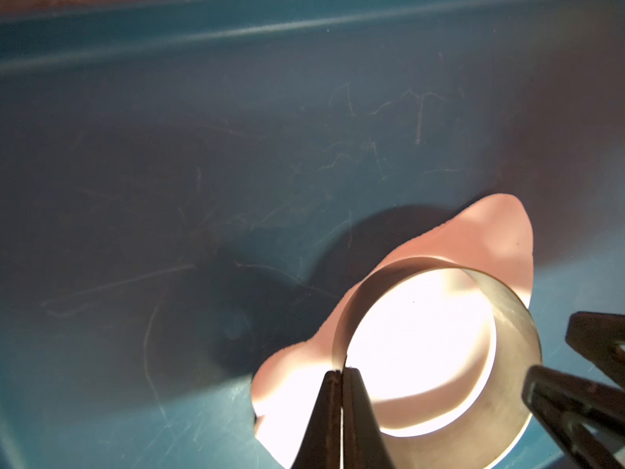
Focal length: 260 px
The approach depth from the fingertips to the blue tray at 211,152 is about 4 centimeters.
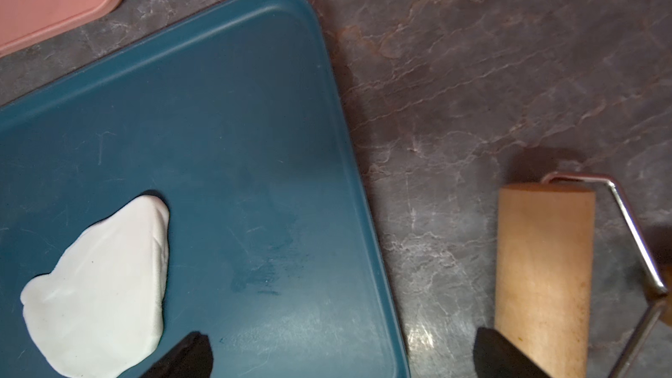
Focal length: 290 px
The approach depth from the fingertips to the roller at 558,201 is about 5 centimeters.
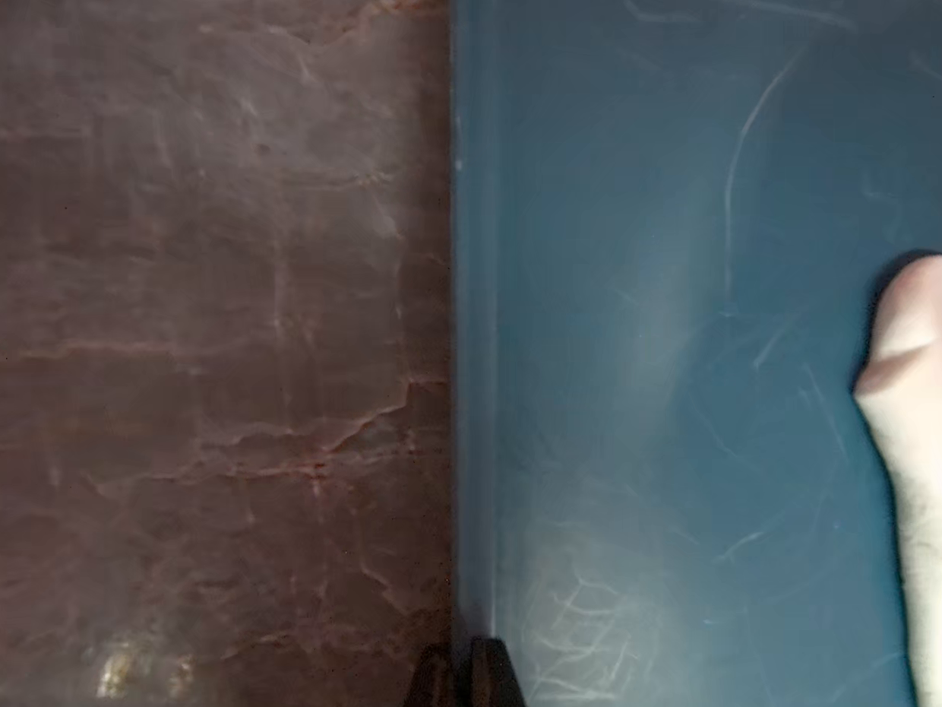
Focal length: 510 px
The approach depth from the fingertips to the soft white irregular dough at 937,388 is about 3 centimeters.
